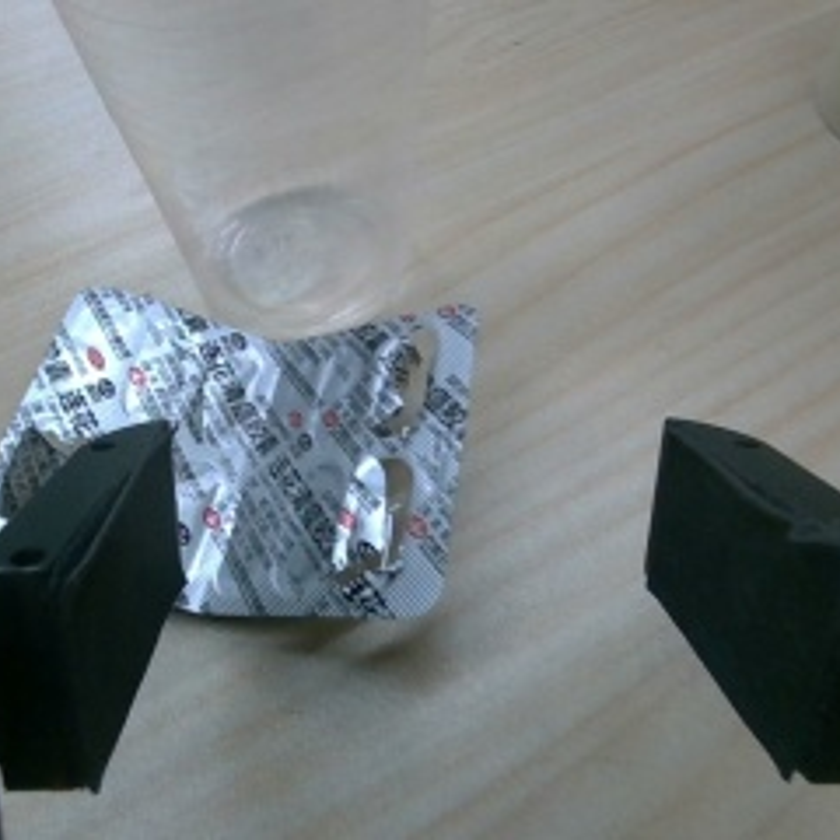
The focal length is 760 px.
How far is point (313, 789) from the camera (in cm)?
11.8
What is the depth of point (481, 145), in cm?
19.2
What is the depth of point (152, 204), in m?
0.190
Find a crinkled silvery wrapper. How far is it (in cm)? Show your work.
Location: (316, 421)
Edges: (214, 614), (226, 327)
Size in the image = sqrt((226 - 214)^2 + (614 - 327)^2) = 287 px
Actual size ≈ 5.4 cm
Distance = focal length * actual size / size in the image = 760 * 5.4 / 287 = 14.3 cm
